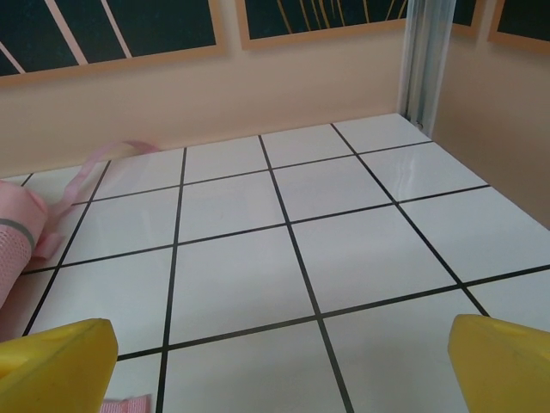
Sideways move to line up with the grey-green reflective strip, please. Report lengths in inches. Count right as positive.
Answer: -8.1
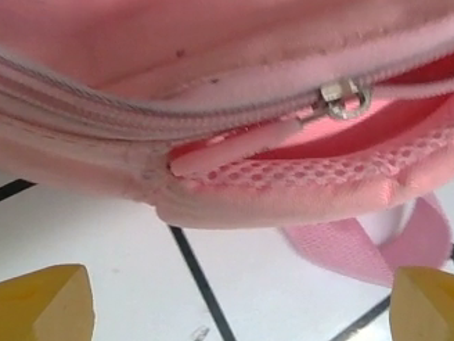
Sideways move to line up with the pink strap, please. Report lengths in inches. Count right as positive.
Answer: 1.5
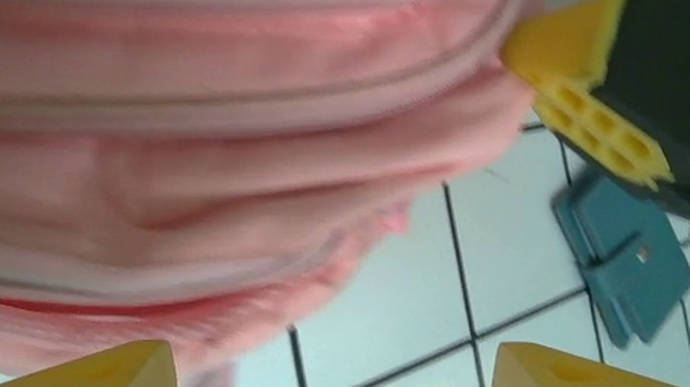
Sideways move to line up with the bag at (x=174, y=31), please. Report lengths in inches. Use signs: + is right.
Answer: -1.7
